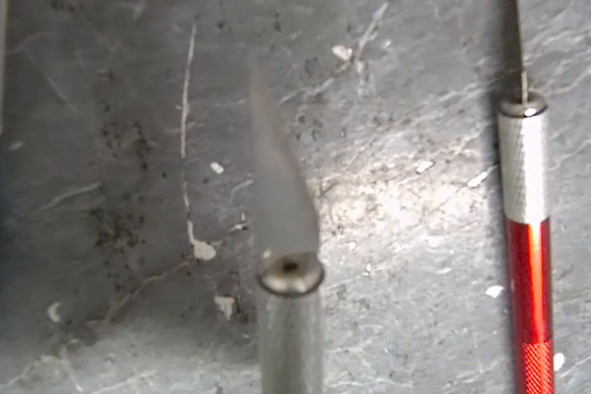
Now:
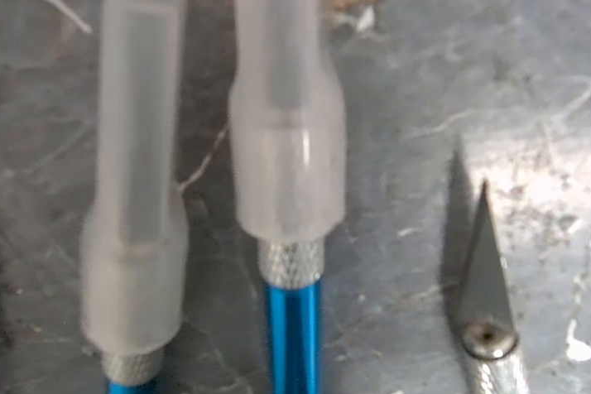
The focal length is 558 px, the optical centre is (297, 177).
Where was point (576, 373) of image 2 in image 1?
[207, 272]
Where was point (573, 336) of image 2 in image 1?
[193, 236]
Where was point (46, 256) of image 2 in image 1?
out of view
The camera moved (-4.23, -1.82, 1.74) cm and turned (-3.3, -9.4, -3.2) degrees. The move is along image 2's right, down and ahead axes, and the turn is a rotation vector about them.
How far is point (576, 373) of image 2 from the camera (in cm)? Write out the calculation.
Same point in image 1: (207, 272)
Lens distortion: small, but non-square pixels can throw off triangulation
Depth by eye ~ 8.4 cm
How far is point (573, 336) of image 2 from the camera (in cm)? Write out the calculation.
Same point in image 1: (193, 236)
Lens distortion: small, but non-square pixels can throw off triangulation
Depth by eye ~ 8.1 cm
